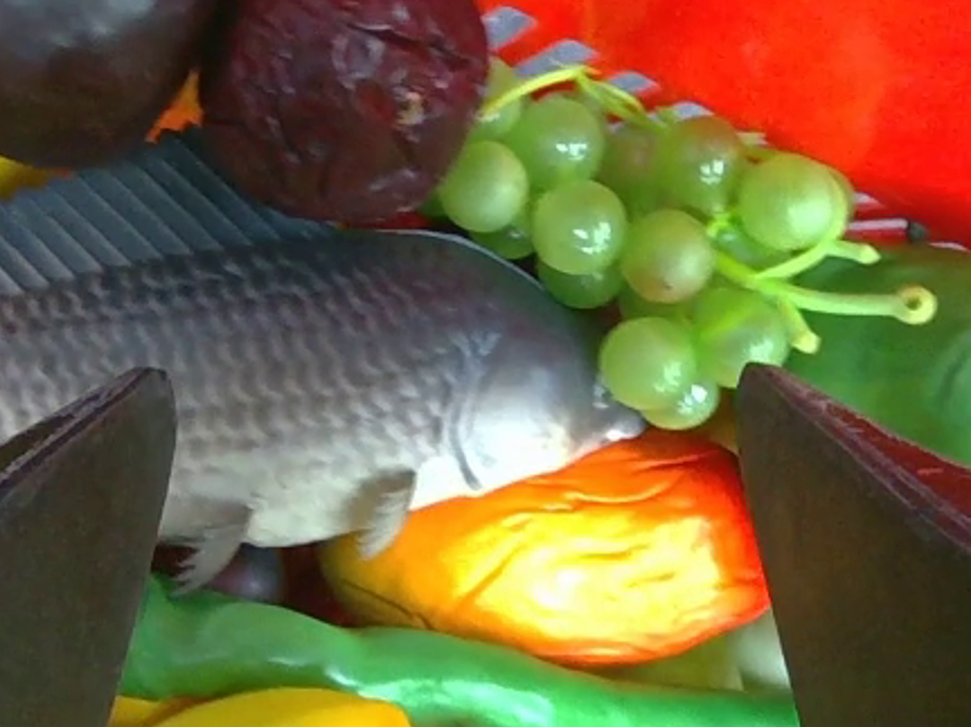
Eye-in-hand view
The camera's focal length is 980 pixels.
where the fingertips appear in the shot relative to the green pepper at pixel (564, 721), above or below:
above
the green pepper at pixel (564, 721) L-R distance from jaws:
right 22 mm
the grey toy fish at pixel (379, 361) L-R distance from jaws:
left 13 mm
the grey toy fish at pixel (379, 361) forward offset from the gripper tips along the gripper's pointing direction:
16 mm
